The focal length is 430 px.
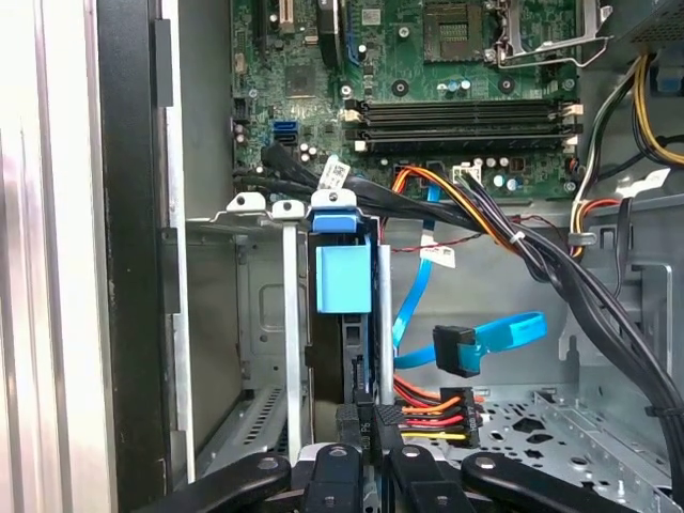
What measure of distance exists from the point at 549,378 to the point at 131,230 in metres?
0.307

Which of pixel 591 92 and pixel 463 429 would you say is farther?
pixel 591 92

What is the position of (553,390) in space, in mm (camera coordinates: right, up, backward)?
(162, -98, -320)

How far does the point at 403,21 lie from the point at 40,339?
369 mm

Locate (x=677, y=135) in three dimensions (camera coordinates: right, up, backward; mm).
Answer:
(244, 91, -302)

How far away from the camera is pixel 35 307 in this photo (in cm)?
33.4

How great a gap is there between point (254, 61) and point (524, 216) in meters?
0.224

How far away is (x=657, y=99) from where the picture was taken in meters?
0.304

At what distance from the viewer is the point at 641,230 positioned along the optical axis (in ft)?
0.763

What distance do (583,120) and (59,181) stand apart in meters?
0.399

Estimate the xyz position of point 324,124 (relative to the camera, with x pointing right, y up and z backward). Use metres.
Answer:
(-0.011, 0.098, -0.302)

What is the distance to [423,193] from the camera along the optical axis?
27.5cm

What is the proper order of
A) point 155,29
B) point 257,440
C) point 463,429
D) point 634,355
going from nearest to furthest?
point 155,29 < point 463,429 < point 634,355 < point 257,440

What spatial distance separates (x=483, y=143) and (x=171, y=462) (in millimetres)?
253

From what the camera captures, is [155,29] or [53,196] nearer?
[155,29]

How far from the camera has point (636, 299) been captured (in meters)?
0.244

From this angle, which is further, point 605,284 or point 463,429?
point 605,284

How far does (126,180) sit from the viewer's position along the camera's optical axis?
5.89 inches

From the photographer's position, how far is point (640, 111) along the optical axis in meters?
0.271

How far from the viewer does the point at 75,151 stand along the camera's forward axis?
12.95 inches

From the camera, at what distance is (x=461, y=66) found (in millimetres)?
299

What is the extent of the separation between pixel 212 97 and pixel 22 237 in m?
0.207

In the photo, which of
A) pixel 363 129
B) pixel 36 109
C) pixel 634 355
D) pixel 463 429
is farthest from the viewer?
pixel 36 109
